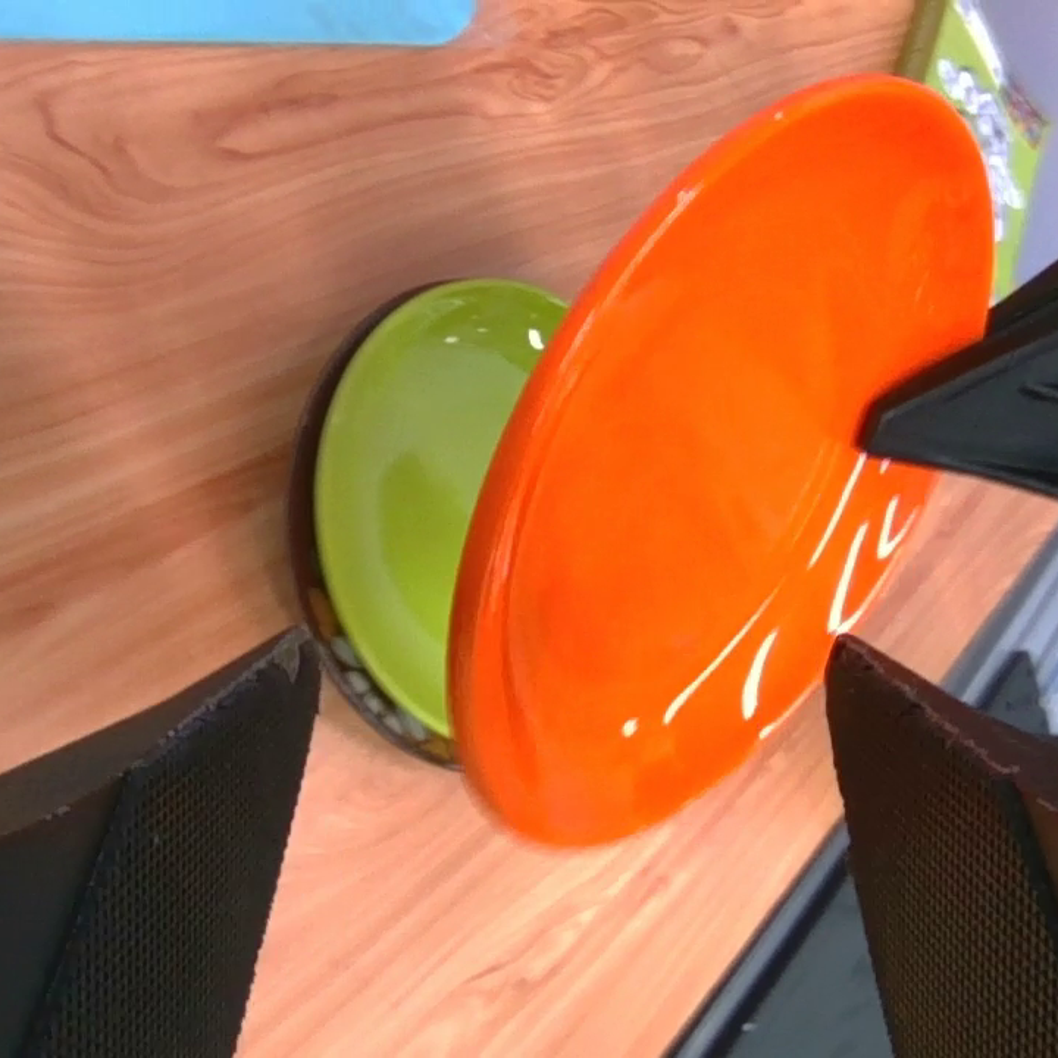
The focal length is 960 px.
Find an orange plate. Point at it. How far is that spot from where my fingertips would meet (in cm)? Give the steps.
Where the fingertips would meet: at (568, 659), depth: about 14.9 cm
Orange plate: at (686, 531), depth: about 19.5 cm
Ahead = object depth - fingertip depth = 19.5 - 14.9 = 4.6 cm
Right of the fingertips: about 2.4 cm
Down from the fingertips: about -2.0 cm
Distance = sqrt(ahead^2 + right^2 + down^2) = sqrt(4.6^2 + 2.4^2 + (-2.0)^2) = 5.6 cm
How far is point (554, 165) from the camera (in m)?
0.364
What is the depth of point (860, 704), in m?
0.130
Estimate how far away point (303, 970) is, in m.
0.273
